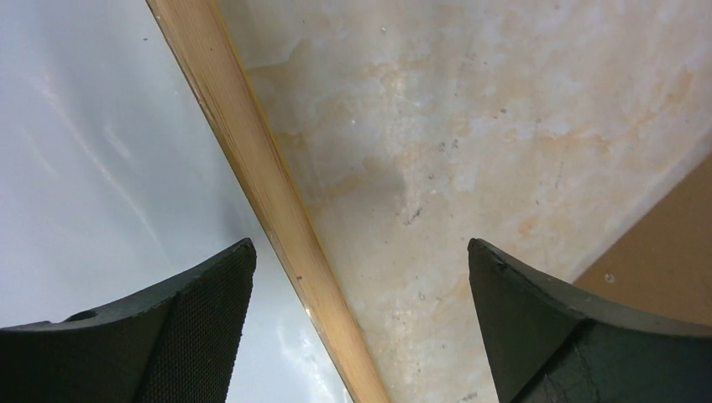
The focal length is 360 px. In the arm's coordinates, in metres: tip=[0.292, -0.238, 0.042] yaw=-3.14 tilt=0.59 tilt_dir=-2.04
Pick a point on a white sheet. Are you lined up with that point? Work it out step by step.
White sheet: at (91, 143)
Where the gripper would land: (346, 224)
Error right in the image ≈ -0.095 m
Error up in the image ≈ 0.044 m
Image right, in the arm's axes = (cos(yaw), sin(yaw)) = (cos(-3.14), sin(-3.14)) = (-1.000, -0.002)
Image up, in the arm's axes = (-sin(yaw), cos(yaw)) = (0.002, -1.000)
Move = error right × image right + error up × image up = -0.095 × (-1.000, -0.002) + 0.044 × (0.002, -1.000) = (0.095, -0.044) m
Target = tip + move = (0.292, -0.238) + (0.095, -0.044) = (0.387, -0.282) m
Distance to move = √(0.095² + (-0.044)²) = 0.105 m
Lined up (within 0.02 m)? 0.105 ≥ 0.02, so no
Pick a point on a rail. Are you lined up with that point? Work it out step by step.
Rail: at (261, 193)
Where the gripper would land: (346, 224)
Error right in the image ≈ -0.037 m
Error up in the image ≈ 0.020 m
Image right, in the arm's axes = (cos(yaw), sin(yaw)) = (cos(-3.14), sin(-3.14)) = (-1.000, -0.002)
Image up, in the arm's axes = (-sin(yaw), cos(yaw)) = (0.002, -1.000)
Move = error right × image right + error up × image up = -0.037 × (-1.000, -0.002) + 0.020 × (0.002, -1.000) = (0.037, -0.020) m
Target = tip + move = (0.292, -0.238) + (0.037, -0.020) = (0.329, -0.258) m
Distance to move = √(0.037² + (-0.020)²) = 0.042 m
Lined up (within 0.02 m)? 0.042 ≥ 0.02, so no
